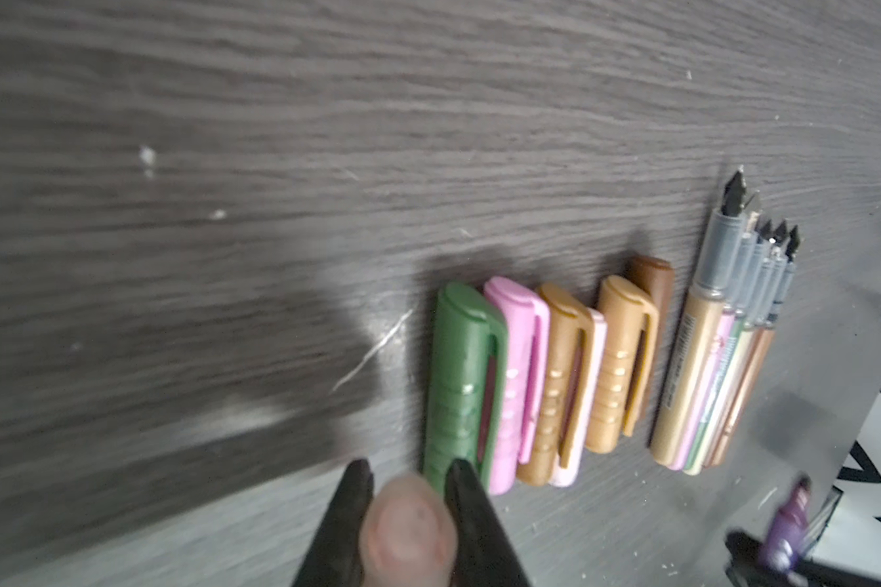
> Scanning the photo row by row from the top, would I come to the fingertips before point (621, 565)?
Yes
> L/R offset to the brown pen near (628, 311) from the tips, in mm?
Right: 66 mm
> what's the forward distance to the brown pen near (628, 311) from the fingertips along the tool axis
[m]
Approx. 0.044 m
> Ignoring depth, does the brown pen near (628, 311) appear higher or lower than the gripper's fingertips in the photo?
Higher
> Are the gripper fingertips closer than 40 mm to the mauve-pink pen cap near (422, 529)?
Yes
